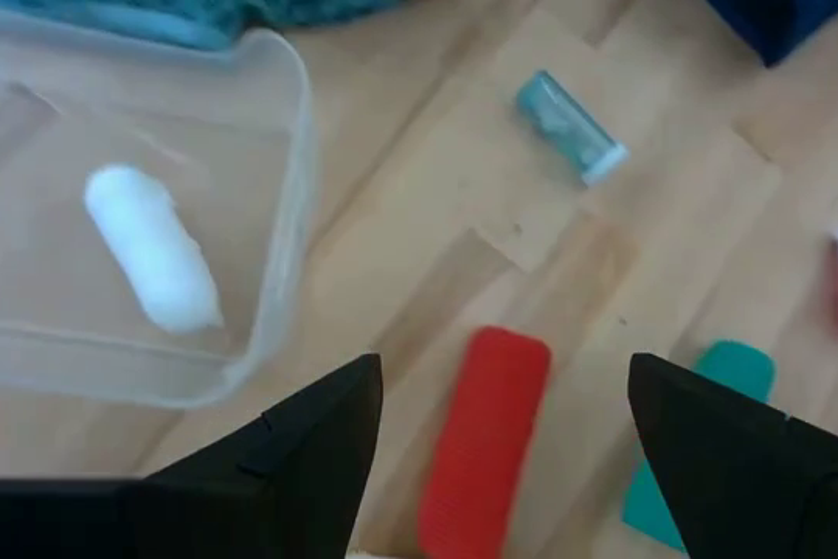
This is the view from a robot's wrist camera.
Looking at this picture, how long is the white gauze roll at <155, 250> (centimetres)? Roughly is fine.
I'd guess 8 centimetres.
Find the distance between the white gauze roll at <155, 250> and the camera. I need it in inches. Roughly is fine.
The depth is 9 inches.
